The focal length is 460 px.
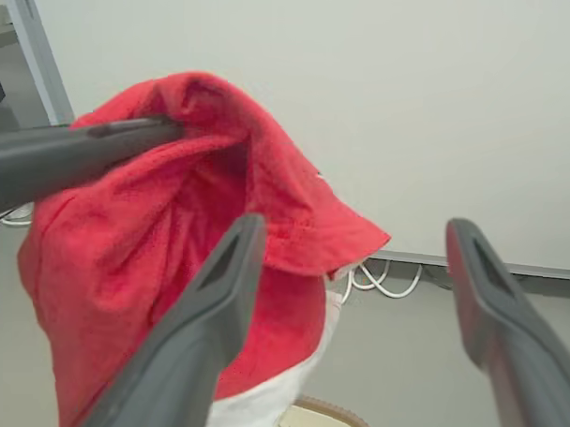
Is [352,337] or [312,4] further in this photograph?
[352,337]

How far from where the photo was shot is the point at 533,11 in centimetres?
51.0

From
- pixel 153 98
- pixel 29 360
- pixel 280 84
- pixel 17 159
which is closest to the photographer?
pixel 17 159

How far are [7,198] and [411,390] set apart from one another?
0.622 meters

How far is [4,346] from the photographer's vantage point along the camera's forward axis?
842mm

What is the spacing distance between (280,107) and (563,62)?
401 millimetres

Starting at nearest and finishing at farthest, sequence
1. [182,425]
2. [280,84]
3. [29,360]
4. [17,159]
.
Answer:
1. [182,425]
2. [17,159]
3. [280,84]
4. [29,360]

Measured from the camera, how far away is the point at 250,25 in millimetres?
653

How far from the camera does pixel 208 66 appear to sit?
0.714 m

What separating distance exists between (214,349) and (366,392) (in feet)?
2.079

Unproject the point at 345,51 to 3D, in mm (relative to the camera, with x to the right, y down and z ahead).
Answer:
(83, -225, 624)

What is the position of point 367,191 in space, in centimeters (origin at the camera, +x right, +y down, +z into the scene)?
(13.3, -3.6, 73.7)

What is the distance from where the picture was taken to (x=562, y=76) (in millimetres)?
535

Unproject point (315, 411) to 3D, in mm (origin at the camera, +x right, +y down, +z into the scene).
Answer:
(32, 204, 475)

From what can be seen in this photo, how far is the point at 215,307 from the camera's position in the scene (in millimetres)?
82

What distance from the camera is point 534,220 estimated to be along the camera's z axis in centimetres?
65.9

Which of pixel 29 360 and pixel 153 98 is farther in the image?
pixel 29 360

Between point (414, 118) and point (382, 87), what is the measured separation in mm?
64

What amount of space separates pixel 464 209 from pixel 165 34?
0.527 m

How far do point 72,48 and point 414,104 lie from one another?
0.555m

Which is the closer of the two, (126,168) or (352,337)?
(126,168)

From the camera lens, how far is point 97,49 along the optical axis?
771 mm

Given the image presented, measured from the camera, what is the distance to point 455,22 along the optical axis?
55.0 centimetres
